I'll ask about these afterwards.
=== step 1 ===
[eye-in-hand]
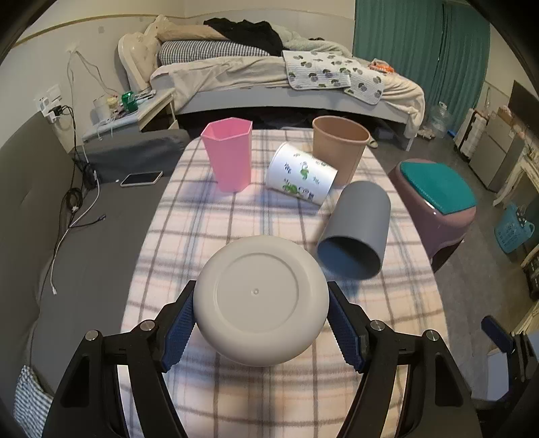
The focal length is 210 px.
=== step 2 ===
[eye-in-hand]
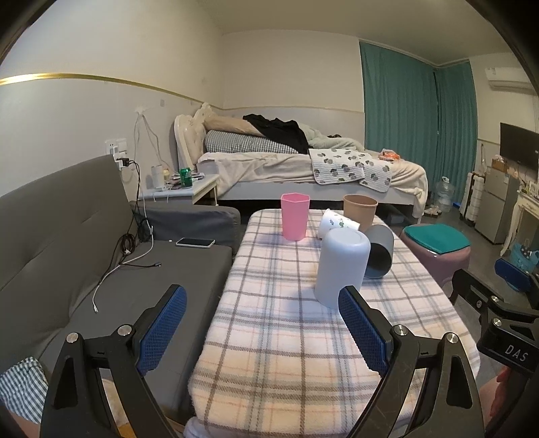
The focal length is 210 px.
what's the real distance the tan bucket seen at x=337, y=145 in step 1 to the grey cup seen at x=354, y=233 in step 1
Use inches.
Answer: 5.7 in
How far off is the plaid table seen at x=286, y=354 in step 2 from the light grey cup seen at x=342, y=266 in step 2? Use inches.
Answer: 5.0 in
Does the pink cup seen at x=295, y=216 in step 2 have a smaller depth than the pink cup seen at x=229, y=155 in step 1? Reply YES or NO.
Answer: NO
